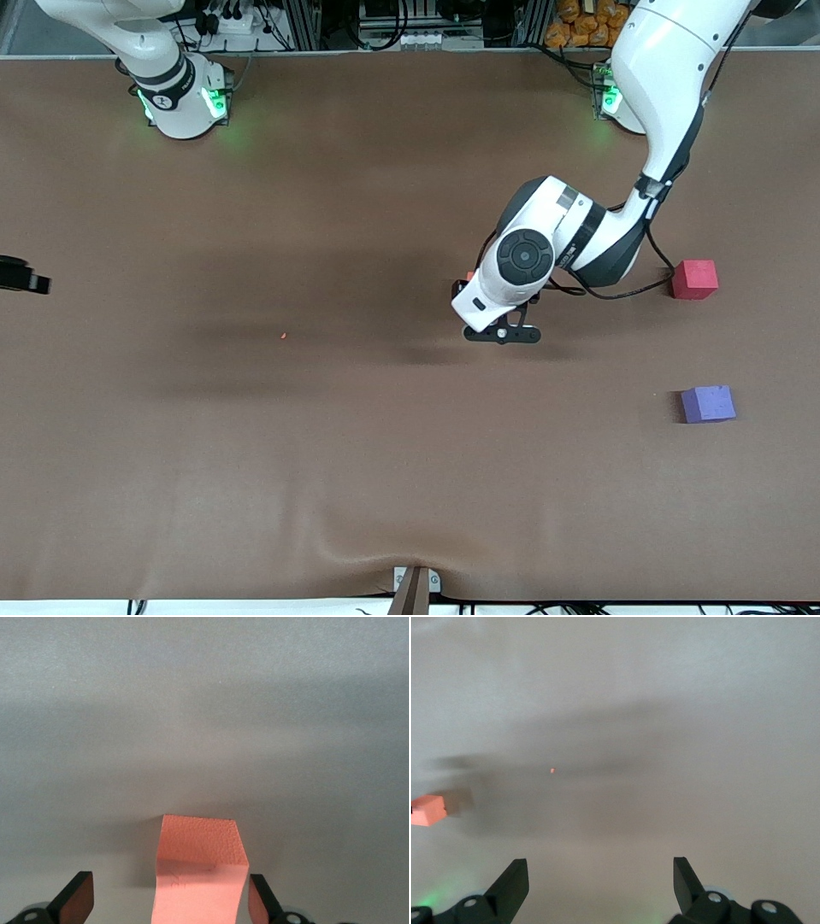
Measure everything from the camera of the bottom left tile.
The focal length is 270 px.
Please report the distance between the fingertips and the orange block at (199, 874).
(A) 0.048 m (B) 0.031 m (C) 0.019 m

C

